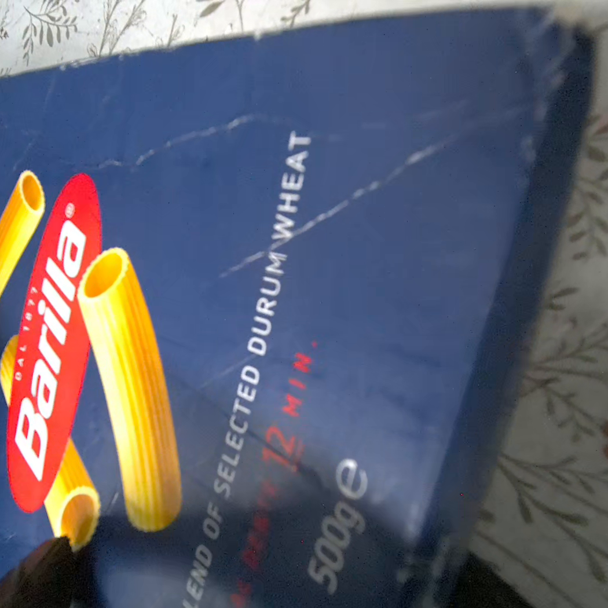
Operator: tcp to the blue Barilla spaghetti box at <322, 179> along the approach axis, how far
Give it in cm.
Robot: 0.7 centimetres.
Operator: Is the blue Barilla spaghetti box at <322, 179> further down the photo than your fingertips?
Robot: No.
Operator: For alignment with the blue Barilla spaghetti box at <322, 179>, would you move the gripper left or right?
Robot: Right.
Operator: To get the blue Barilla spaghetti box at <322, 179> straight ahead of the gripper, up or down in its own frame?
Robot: Up.
